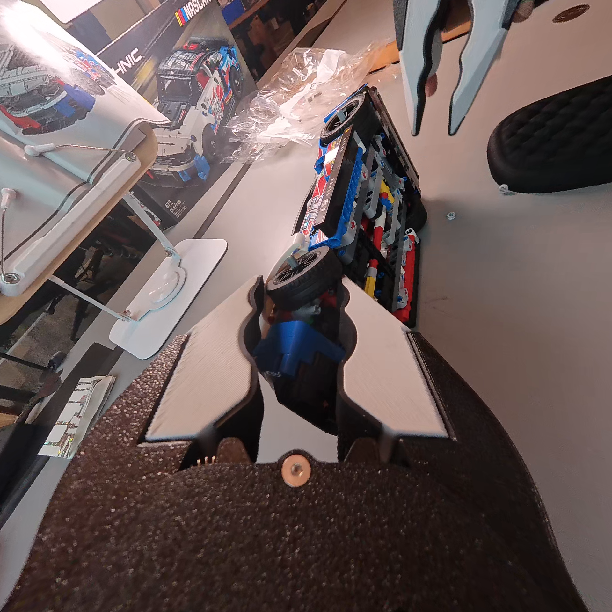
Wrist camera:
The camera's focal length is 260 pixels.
Looking through the camera, the point at (441, 306) is about 218mm away.
Seen from the camera, the point at (398, 371) lies at a depth of 79mm.
Looking at the point at (146, 353) and the point at (218, 156), the one further back is the point at (218, 156).
The estimated depth of the point at (354, 30) from the camera is 660mm.
From the camera's viewpoint, the closer of the point at (245, 391) and the point at (310, 69) is the point at (245, 391).
